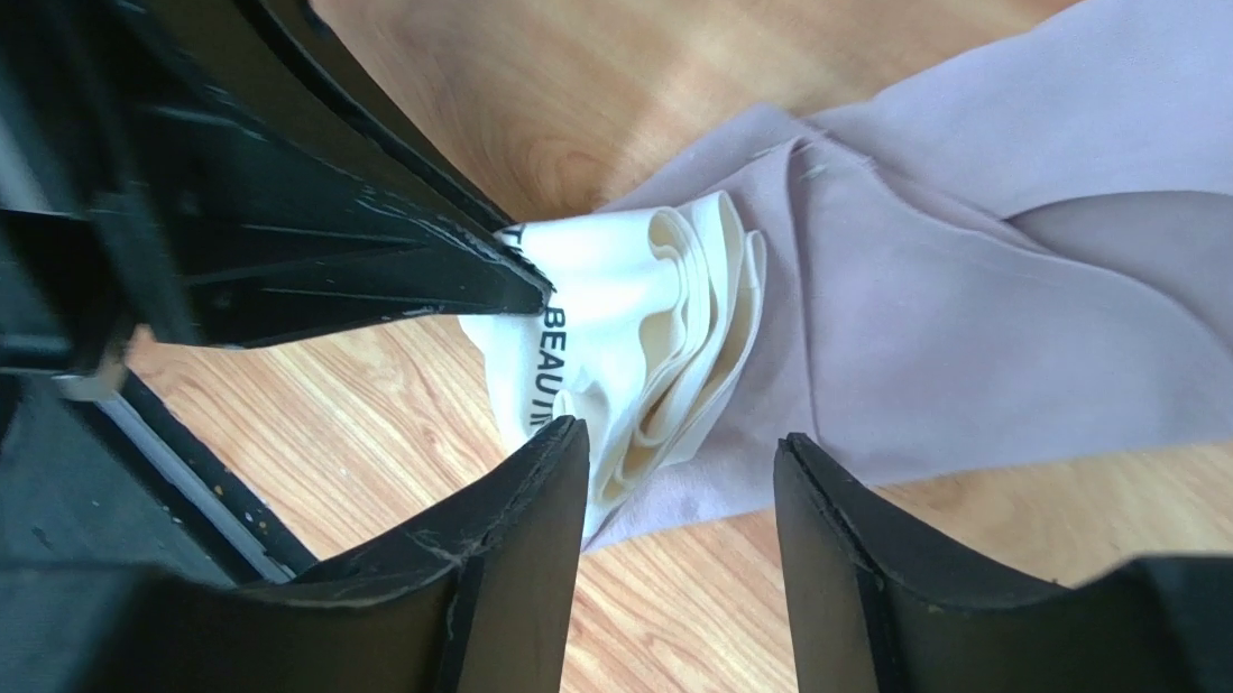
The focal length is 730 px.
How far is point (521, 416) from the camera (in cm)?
19.0
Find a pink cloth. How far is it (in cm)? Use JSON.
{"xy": [1086, 225], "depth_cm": 15.3}
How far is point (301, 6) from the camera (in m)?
0.14
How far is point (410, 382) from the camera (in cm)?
22.7
